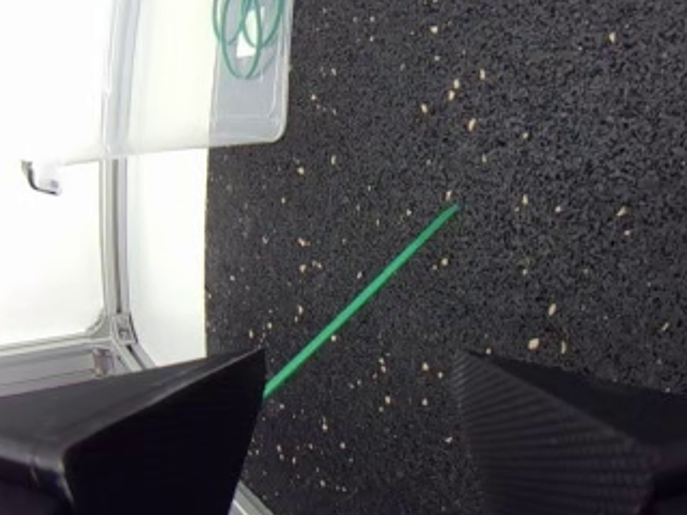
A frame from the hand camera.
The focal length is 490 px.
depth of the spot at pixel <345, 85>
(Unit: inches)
Approximately 11.6 inches.
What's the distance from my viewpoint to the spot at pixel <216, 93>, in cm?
Approximately 30.8 centimetres.
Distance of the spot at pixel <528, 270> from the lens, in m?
Approximately 0.215 metres.
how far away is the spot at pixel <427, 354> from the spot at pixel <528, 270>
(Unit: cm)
Approximately 8.2 centimetres.
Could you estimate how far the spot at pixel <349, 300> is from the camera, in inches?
Approximately 12.4 inches.
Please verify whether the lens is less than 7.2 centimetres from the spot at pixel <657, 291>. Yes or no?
No.
